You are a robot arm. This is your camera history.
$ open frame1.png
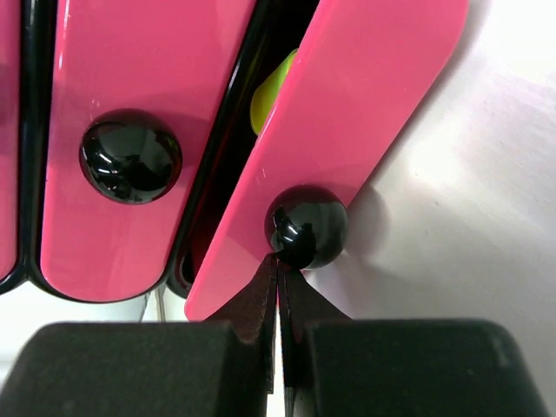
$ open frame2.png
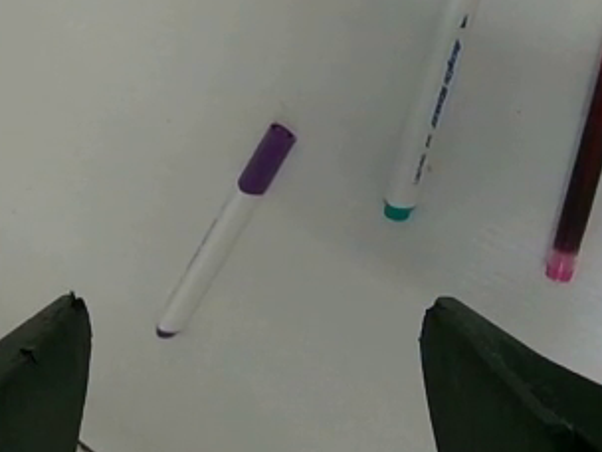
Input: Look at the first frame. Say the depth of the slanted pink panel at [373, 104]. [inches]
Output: Approximately 4.4 in
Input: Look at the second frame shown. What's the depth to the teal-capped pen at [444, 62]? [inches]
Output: Approximately 10.9 in
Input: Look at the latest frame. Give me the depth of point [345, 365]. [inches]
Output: Approximately 13.4 in
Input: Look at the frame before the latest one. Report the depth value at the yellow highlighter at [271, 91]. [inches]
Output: Approximately 4.7 in
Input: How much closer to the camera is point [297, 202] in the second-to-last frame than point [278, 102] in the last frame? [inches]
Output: 7.7 in
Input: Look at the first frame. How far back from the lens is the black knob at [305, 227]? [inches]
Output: Approximately 4.6 in
